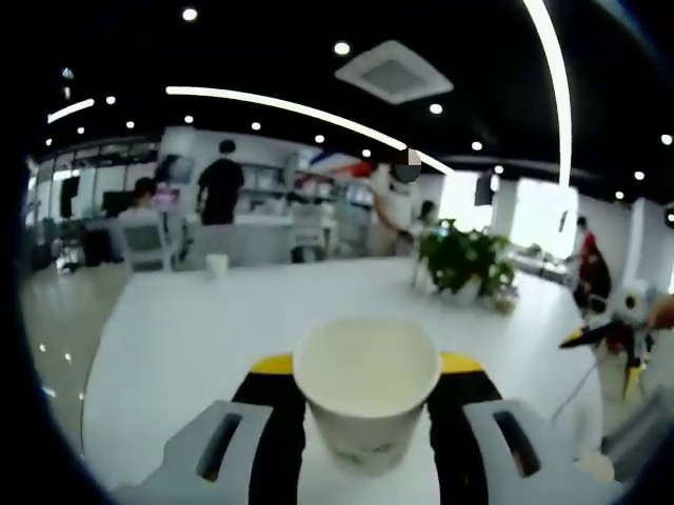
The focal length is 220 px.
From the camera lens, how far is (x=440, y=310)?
72.7 cm

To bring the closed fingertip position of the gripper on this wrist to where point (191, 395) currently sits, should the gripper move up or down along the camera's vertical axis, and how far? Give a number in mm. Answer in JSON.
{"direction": "down", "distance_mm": 168}

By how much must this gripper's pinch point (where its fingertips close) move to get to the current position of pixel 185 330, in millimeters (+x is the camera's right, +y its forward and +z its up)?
(-399, 255, -116)

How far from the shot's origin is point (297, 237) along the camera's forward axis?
9.309 ft

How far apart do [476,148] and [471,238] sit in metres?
4.499

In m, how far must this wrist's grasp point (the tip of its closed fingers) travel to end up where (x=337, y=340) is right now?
0.032

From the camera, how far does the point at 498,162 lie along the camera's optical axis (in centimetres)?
390.7

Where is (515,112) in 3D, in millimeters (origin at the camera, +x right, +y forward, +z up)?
(2239, 2133, 2120)

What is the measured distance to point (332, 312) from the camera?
623 millimetres

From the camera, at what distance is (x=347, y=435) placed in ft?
0.245

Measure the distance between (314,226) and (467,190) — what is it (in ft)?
14.162

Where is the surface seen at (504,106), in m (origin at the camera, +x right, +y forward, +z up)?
(2.032, 2.119, 2.139)

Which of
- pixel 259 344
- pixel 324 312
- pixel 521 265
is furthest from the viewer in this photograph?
pixel 521 265

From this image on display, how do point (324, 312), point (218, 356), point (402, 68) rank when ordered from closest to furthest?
point (218, 356), point (324, 312), point (402, 68)

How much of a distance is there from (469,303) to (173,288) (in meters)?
1.050

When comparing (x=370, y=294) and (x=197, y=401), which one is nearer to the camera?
(x=197, y=401)

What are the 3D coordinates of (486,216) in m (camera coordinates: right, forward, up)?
(3.117, 4.898, 1.054)

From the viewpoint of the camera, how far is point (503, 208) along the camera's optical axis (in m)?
4.602

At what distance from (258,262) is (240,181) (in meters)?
1.611

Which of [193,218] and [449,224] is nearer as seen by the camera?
[449,224]

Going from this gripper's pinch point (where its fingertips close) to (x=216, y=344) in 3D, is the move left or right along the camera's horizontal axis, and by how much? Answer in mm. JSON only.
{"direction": "left", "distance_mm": 299}

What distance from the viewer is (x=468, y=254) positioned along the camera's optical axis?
0.647m

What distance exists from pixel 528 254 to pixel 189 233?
201.37 inches

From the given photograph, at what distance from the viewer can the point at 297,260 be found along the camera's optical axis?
296.2cm

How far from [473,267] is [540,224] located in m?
4.993

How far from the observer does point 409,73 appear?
1.625 meters
